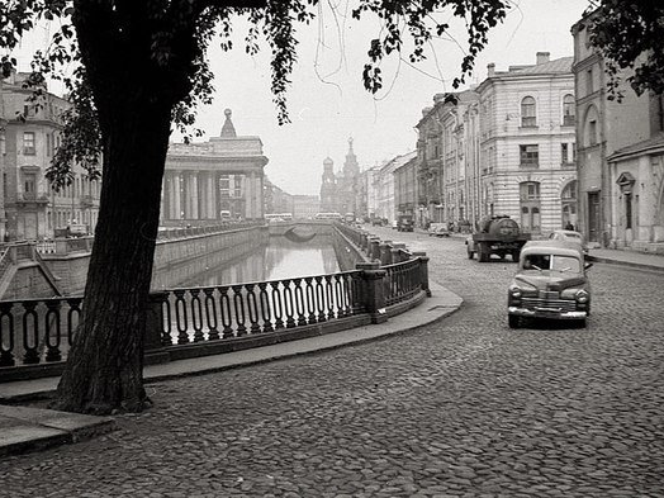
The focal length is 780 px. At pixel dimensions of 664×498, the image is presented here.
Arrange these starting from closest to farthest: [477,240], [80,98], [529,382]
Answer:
[529,382], [80,98], [477,240]

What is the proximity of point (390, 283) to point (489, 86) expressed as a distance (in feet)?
179

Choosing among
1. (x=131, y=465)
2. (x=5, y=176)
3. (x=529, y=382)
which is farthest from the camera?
(x=5, y=176)

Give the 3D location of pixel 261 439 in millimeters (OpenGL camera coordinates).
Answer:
(-638, -1723, -7108)

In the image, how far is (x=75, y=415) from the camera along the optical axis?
782 centimetres

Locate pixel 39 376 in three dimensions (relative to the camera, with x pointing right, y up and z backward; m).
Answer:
(-3.89, -1.70, -10.43)

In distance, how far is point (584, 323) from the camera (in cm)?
1503

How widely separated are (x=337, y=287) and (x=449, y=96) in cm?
677

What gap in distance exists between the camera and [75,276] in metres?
41.4

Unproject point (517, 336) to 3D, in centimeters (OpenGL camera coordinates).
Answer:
(332, -157, -1405)

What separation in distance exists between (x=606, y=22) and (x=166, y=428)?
708 centimetres

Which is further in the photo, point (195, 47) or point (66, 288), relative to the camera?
point (66, 288)

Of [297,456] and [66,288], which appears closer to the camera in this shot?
[297,456]

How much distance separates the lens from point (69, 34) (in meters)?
10.0

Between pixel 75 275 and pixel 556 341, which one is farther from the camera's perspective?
pixel 75 275

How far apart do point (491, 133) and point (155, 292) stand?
60713 mm

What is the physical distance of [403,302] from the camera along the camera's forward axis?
17.9 meters

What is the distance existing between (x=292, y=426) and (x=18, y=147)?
70.1 metres

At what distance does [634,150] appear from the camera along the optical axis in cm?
3974

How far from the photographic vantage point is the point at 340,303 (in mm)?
15586

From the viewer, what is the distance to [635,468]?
6.03 metres

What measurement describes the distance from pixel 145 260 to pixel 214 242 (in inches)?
2752

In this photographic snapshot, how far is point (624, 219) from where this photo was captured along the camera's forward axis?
4199 centimetres
